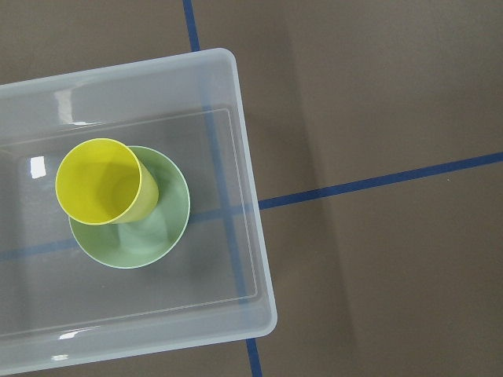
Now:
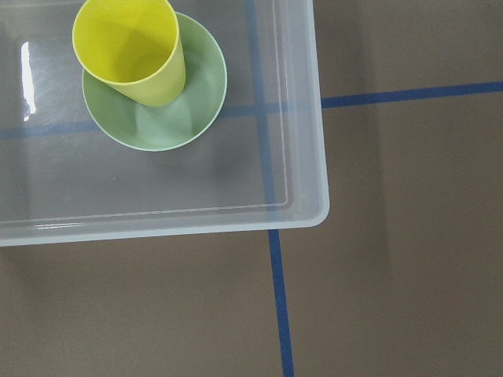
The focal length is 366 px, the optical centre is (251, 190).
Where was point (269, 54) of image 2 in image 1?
[230, 163]
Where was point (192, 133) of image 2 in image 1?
[168, 240]
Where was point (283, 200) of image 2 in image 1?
[253, 293]
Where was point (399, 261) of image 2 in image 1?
[365, 340]
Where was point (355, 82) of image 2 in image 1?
[308, 180]
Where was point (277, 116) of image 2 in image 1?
[241, 217]
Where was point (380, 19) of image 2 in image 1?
[324, 122]
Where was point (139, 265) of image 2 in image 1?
[130, 363]
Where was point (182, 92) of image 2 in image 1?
[157, 205]
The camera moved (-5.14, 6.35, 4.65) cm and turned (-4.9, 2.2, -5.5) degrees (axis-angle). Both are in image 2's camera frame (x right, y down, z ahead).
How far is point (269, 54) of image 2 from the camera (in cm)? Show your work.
Same point in image 1: (230, 163)
Lens distortion: small
With the camera's turn undone = (230, 163) rotated by (4.9, -2.2, 5.5) degrees = (220, 129)
Parallax in y = 129 − 54 = 75 px
Pixels from centre = 129 − 190 = -61 px
Depth = (focal length × move down − pixels from centre × move ahead) / parallax = (366 × 6.35 − (-61) × 4.65) / 75 = (2324.1 − (-283.65)) / 75 = 2607.75 / 75 = 34.8 cm
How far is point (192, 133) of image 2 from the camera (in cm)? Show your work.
Same point in image 1: (168, 240)
Lens distortion: small
With the camera's turn undone = (168, 240) rotated by (4.9, -2.2, 5.5) degrees = (151, 200)
Parallax in y = 200 − 133 = 67 px
Pixels from centre = 200 − 190 = 10 px
Depth = (focal length × move down − pixels from centre × move ahead) / parallax = (366 × 6.35 − 10 × 4.65) / 67 = (2324.1 − 46.5) / 67 = 2277.6 / 67 = 34.0 cm
